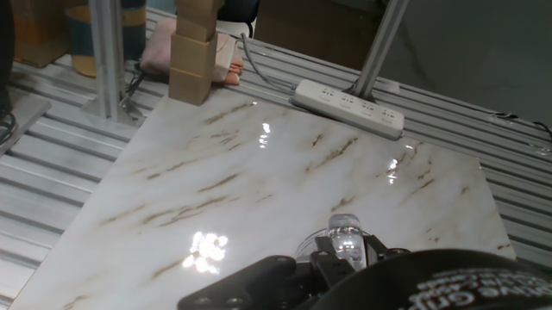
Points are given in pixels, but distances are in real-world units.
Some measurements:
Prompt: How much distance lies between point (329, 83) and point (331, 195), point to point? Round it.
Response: About 14 inches.

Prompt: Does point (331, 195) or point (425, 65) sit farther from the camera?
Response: Point (425, 65).

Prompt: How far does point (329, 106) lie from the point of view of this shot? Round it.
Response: About 30 inches.

